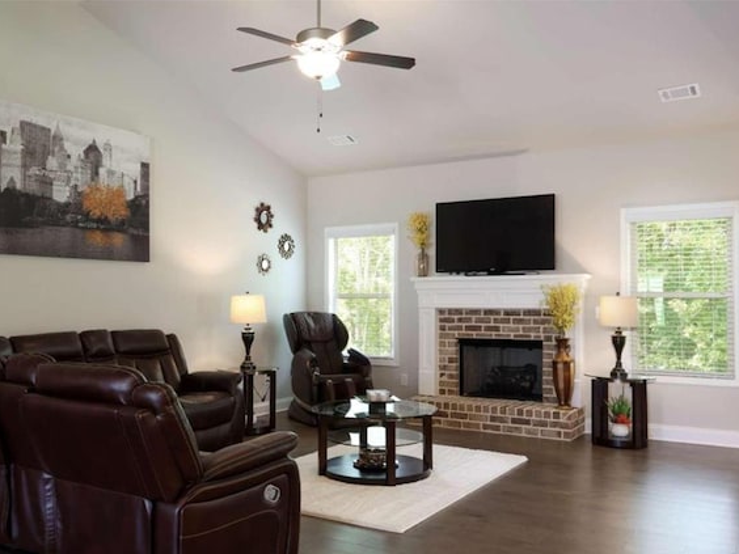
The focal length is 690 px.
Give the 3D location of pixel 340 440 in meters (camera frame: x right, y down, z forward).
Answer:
(-0.21, 1.18, 4.96)

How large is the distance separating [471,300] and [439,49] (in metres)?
2.69

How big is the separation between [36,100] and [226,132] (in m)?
2.17

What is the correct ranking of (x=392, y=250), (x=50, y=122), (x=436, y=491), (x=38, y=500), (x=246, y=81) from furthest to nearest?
(x=392, y=250)
(x=246, y=81)
(x=50, y=122)
(x=436, y=491)
(x=38, y=500)

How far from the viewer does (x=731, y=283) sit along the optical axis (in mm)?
6110

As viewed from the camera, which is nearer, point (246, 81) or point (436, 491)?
point (436, 491)

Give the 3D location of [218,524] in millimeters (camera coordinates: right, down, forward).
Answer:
(-607, 993, 2748)

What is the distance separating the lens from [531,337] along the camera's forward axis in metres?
6.91

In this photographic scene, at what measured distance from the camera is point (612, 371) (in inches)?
244

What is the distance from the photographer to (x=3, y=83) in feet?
16.7

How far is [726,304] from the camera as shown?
6136mm

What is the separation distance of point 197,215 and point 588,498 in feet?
14.5

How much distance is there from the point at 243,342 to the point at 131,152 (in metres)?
2.27

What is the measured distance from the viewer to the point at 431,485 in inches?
185

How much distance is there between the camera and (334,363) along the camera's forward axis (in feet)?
24.6

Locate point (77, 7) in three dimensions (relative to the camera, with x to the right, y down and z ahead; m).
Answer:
(-2.42, -2.24, 5.67)

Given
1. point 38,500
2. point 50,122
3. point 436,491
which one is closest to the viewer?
point 38,500

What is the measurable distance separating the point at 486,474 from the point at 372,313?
3.35 meters

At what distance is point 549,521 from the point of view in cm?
398

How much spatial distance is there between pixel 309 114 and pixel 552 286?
2.92 meters

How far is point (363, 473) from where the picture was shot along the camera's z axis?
15.9 ft

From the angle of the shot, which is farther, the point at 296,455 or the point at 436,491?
the point at 296,455

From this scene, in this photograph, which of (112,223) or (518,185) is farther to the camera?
(518,185)
